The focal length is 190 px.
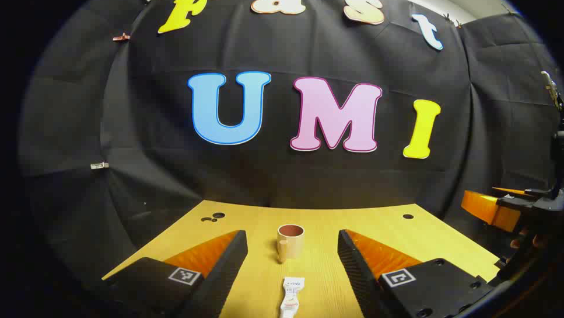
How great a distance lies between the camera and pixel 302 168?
0.805 meters

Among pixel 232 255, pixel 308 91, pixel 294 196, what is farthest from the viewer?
pixel 294 196

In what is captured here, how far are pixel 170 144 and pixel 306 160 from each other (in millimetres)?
633

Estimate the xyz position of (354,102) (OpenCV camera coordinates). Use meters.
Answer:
(0.296, -0.259, 0.688)

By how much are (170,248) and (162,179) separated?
456 millimetres

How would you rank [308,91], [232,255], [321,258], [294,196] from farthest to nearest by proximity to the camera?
[294,196] → [308,91] → [321,258] → [232,255]

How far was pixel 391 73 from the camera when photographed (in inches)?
24.67

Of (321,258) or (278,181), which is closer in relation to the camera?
(321,258)

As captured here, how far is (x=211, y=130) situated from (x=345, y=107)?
567 millimetres

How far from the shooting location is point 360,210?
0.853m

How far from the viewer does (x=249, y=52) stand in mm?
635

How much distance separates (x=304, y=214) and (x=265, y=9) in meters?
1.080

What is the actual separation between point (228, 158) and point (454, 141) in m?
1.203

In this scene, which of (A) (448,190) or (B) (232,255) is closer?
(B) (232,255)

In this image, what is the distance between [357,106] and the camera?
692 millimetres

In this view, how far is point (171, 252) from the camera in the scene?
45.3 centimetres

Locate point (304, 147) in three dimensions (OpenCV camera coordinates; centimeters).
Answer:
(9.1, -5.5, 76.1)

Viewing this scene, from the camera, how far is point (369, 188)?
0.825m

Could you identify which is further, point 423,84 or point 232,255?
point 423,84

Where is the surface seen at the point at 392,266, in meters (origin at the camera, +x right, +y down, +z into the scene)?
(0.063, 0.074, 0.079)

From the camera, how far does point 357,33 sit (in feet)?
1.850

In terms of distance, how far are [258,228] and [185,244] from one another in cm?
30.1

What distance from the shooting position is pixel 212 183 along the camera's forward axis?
846mm
